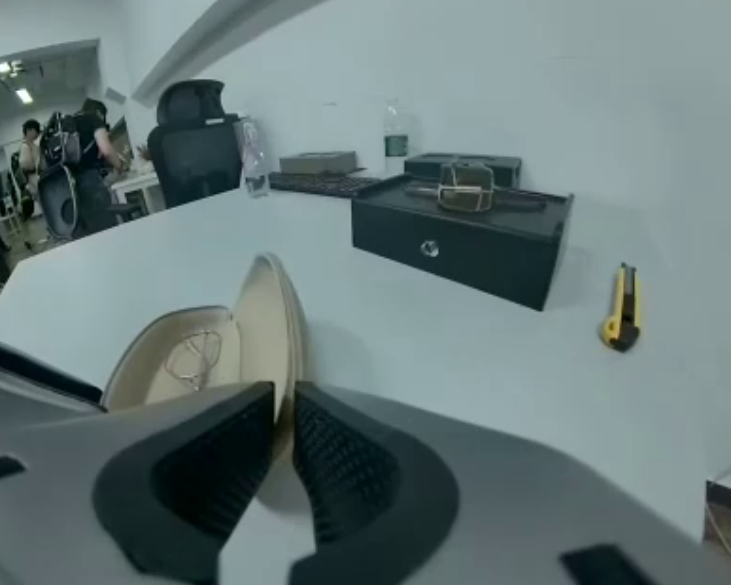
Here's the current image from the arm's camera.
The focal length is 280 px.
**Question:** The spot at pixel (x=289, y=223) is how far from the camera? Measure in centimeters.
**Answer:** Close to 50.1 cm.

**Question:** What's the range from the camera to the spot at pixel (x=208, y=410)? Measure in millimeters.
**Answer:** The spot at pixel (x=208, y=410) sits about 80 mm away.

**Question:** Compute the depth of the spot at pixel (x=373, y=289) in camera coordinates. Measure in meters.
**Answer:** Estimated at 0.311 m.

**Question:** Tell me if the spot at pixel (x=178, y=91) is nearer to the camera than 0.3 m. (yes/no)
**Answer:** no

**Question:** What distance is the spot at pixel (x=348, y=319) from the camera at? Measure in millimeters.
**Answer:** Estimated at 270 mm.

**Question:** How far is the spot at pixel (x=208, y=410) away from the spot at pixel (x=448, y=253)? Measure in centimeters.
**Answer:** Roughly 27.3 cm.

